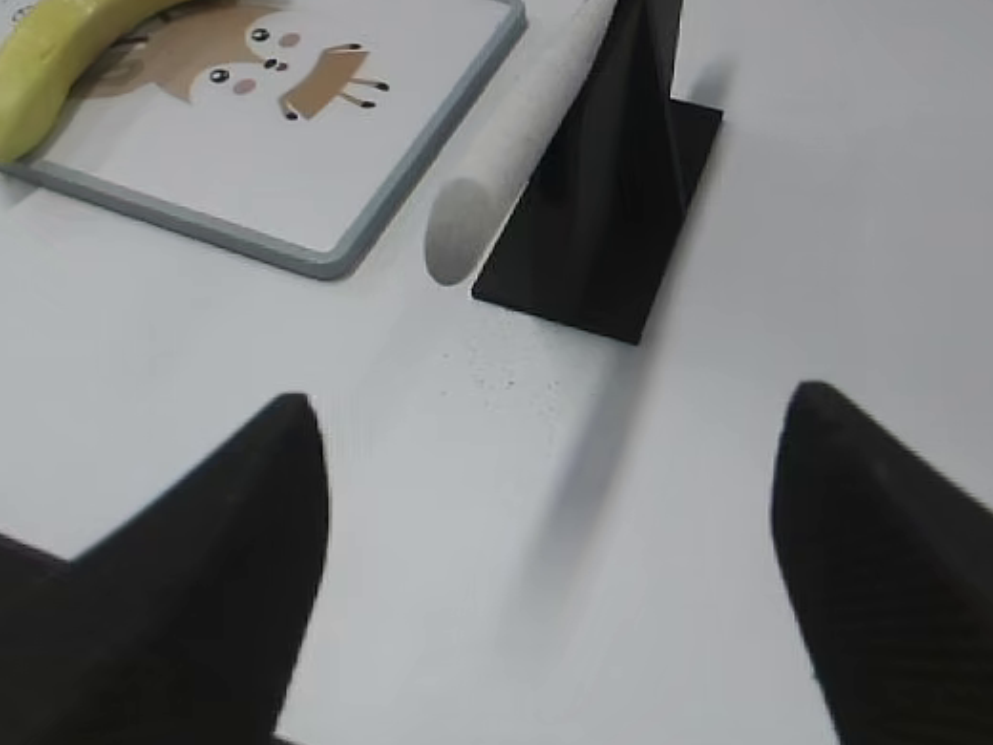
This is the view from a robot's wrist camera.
Determine the axial distance between the fingertips and the holder at (x=581, y=256). Give it in centimetres.

25.8 cm.

Would you need to slide right to line up with the holder at (x=581, y=256)?

Yep.

What's the left-right separation from the fingertips to the handle at (x=474, y=203)? Give it in centimetres.

Left 2.0 cm.

